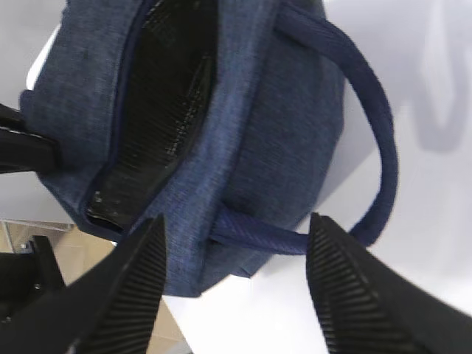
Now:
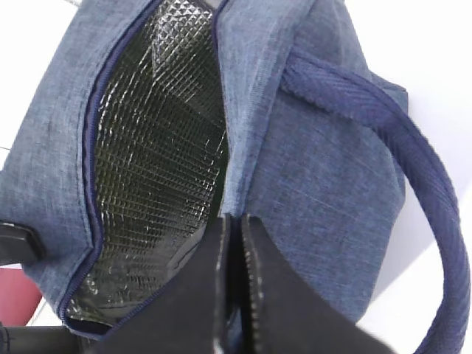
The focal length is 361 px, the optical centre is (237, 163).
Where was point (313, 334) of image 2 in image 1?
on the gripper
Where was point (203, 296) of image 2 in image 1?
on the gripper
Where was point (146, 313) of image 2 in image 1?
on the gripper
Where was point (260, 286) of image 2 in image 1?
on the gripper
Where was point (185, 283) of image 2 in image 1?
on the gripper
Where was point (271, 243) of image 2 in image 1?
on the gripper
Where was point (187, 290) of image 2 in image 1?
on the gripper
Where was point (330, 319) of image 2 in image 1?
on the gripper
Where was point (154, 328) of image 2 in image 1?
on the gripper
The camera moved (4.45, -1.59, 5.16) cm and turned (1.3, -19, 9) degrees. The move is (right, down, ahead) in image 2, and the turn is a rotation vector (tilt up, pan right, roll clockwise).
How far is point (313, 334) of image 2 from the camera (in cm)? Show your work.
In image 1: it moves with the camera, so can't triangulate
Depth ≈ 6.0 cm
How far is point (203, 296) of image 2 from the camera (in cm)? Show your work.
In image 1: it moves with the camera, so can't triangulate
Depth ≈ 7.4 cm
